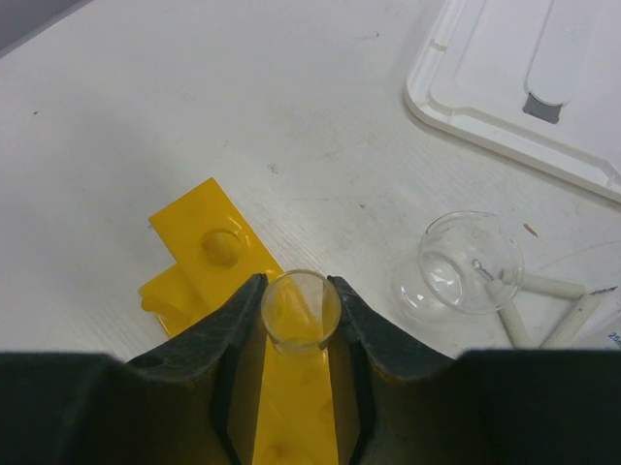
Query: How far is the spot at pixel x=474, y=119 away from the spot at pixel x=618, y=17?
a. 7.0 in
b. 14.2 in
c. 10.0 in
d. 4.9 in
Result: a
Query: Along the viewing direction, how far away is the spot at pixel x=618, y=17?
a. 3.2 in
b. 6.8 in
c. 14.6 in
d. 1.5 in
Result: c
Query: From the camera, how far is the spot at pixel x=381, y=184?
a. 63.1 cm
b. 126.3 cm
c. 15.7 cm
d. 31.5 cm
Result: d
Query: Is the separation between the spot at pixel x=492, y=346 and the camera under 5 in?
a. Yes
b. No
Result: b
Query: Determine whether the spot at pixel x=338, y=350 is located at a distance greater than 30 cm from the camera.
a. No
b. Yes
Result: a
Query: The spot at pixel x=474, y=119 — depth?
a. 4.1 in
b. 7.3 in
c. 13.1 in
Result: c
